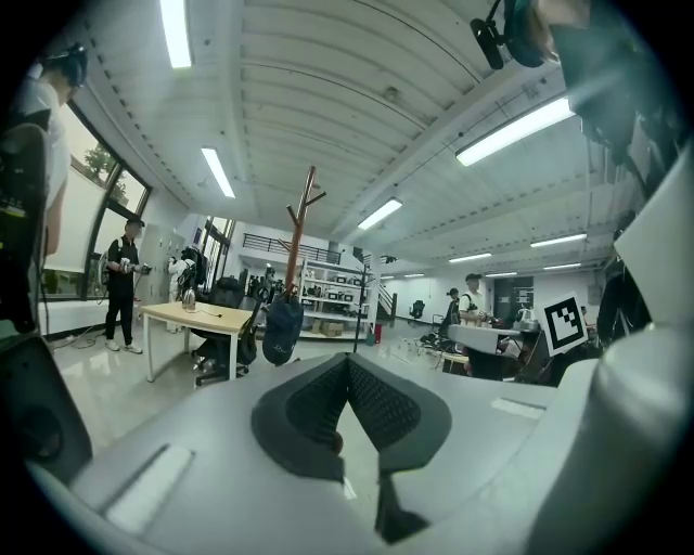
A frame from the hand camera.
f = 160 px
[request] I want to know how far the point at (213,239) is from the camera.
[reply] It's about 15.0ft away.
[request] I want to know how far the point at (298,229) is from the camera.
[reply] It's about 2.1ft away.
[request] I want to know how far the point at (252,234) is from the camera.
[reply] It's about 16.1ft away.
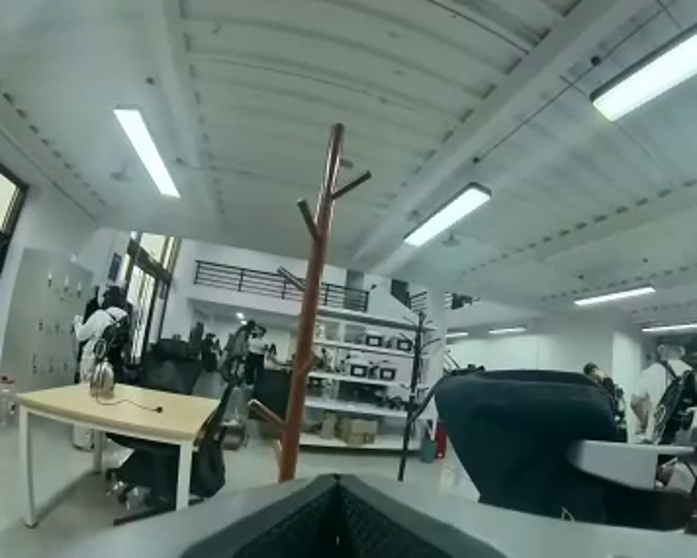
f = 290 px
[request] I want to know how far the point at (433,81) is from the camera.
[reply] It's about 5.4ft away.
[request] I want to know how far the point at (478,414) is from the camera.
[reply] It's about 0.7ft away.
[request] I want to know how far the point at (185,102) is from the camera.
[reply] It's about 5.8ft away.
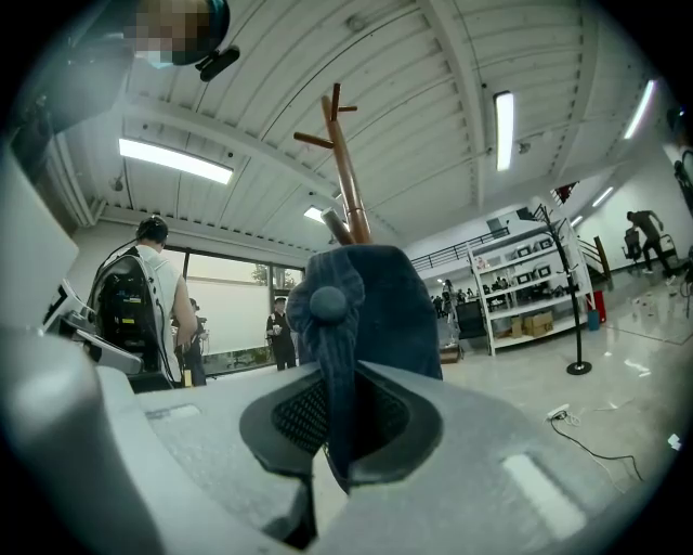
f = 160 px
[request] I want to know how far the point at (371,199) is from the camera.
[reply] It's about 8.0ft away.
[request] I want to know how far the point at (230,169) is from the camera.
[reply] It's about 3.8ft away.
[request] I want to know how far the point at (218,226) is from the camera.
[reply] It's about 7.5ft away.
